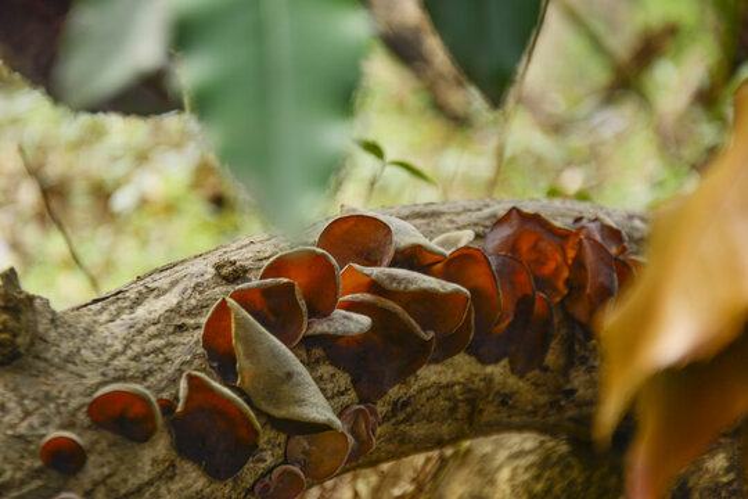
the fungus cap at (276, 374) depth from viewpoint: 36.3 centimetres
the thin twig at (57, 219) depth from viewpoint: 61.1 centimetres
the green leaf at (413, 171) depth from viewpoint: 56.7 centimetres
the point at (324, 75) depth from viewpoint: 26.5 centimetres
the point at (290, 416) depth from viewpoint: 36.2 centimetres
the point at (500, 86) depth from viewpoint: 27.7 centimetres
